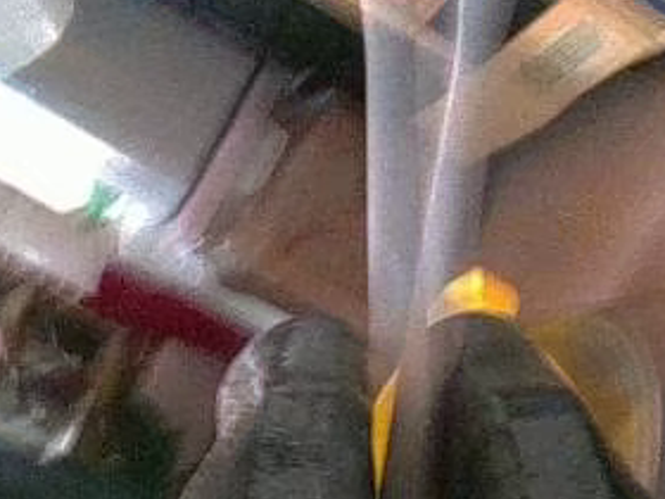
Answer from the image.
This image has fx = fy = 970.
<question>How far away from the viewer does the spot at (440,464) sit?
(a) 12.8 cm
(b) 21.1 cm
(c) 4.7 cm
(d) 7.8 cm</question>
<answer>d</answer>
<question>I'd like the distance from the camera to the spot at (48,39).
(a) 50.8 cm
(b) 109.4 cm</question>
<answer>a</answer>
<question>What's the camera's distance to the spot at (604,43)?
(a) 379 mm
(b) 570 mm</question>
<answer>a</answer>
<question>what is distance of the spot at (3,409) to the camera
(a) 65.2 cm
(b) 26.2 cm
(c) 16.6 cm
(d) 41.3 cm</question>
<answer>a</answer>
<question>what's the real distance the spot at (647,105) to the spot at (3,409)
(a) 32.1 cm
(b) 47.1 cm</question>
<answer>b</answer>
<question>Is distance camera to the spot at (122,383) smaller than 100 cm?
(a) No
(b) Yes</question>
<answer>b</answer>
